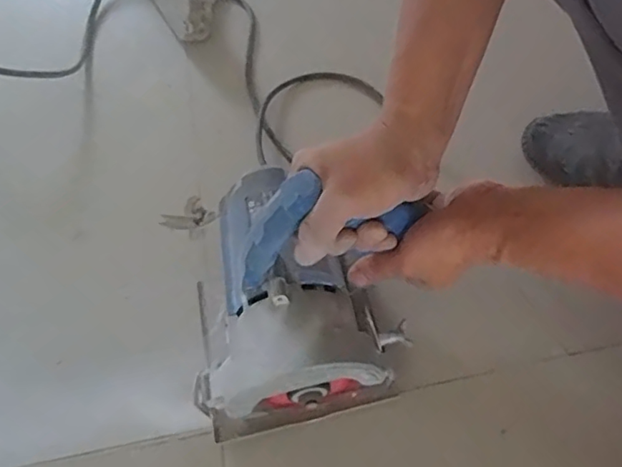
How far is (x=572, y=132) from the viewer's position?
1.752 feet

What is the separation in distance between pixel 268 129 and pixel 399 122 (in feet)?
0.926

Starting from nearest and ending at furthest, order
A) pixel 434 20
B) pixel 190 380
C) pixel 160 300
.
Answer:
pixel 434 20
pixel 190 380
pixel 160 300

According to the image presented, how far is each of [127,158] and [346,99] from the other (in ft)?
0.836

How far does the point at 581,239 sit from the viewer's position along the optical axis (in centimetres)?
32.1

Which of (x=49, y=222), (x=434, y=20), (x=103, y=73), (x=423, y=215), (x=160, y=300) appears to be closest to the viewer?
(x=434, y=20)

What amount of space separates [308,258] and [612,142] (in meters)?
0.329

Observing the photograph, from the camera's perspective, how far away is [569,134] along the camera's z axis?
21.08 inches

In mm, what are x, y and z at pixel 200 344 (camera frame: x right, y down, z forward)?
(-98, 99, 510)

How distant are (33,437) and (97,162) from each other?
297mm

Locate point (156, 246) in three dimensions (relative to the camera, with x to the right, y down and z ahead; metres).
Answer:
(-0.155, 0.013, 0.575)

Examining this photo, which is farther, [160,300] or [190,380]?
[160,300]

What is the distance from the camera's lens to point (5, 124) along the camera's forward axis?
69.7 cm

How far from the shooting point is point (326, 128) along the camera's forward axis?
2.052 ft

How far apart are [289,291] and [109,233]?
259 mm

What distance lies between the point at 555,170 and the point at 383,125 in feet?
0.809

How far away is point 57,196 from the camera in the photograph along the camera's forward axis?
0.625m

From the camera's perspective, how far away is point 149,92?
67.7 centimetres

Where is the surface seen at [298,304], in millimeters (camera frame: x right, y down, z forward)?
(-9, 53, 422)

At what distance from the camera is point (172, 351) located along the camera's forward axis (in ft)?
1.679

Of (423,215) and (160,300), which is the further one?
(160,300)

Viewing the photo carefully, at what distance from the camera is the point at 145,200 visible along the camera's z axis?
23.84 inches

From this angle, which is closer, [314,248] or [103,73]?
[314,248]
